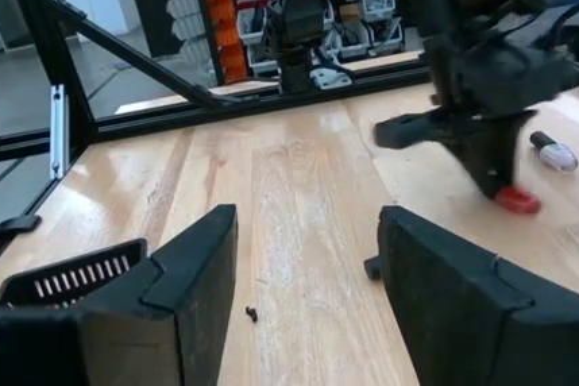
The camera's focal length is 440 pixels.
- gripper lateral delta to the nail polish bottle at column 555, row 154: Right: 10.7 in
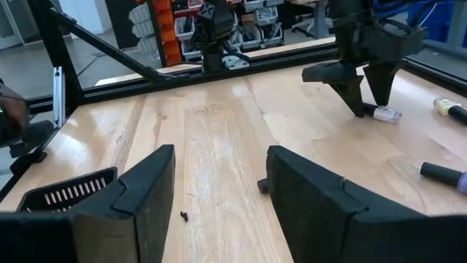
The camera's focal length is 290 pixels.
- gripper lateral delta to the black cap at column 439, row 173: Right: 9.8 in
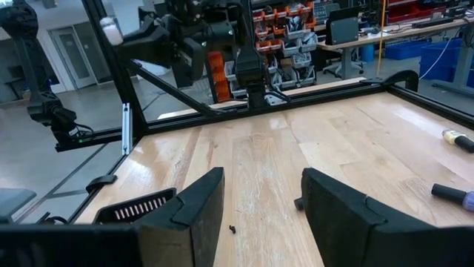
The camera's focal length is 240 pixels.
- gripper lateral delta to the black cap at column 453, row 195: Right: 9.9 in
